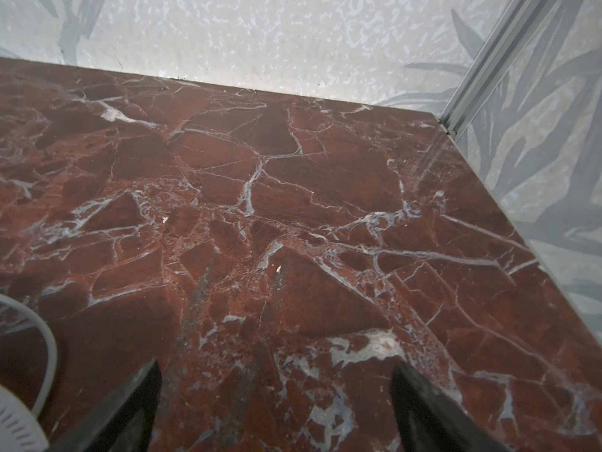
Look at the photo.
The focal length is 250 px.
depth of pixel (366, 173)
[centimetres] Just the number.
29.6

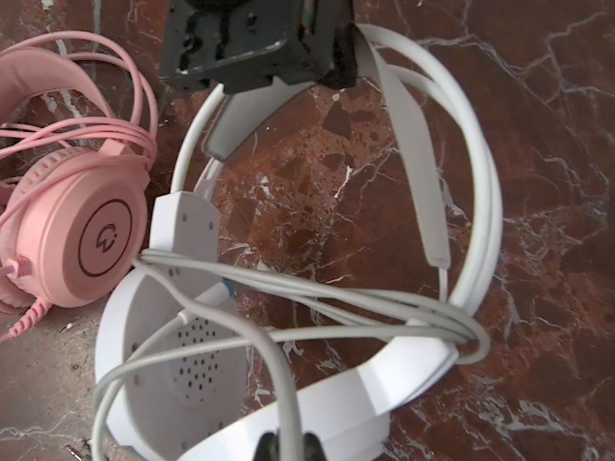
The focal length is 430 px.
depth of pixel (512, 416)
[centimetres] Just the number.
31.0

